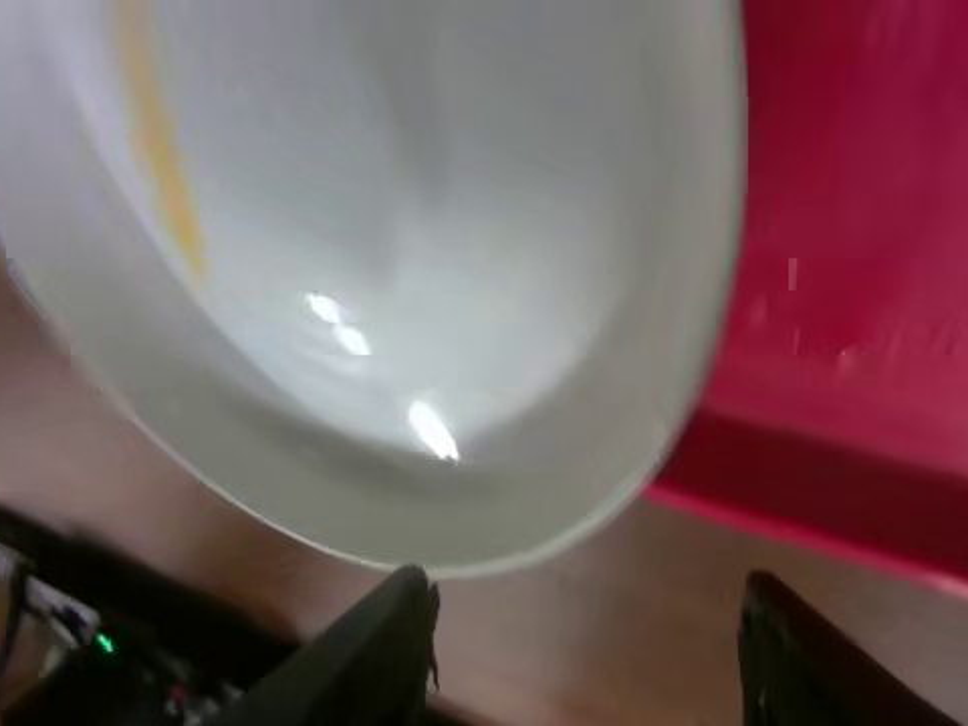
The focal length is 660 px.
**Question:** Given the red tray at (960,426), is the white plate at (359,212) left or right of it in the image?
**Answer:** Left.

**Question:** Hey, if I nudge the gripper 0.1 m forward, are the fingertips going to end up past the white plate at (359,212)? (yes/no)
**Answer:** Yes.

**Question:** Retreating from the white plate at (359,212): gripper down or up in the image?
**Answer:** Down.

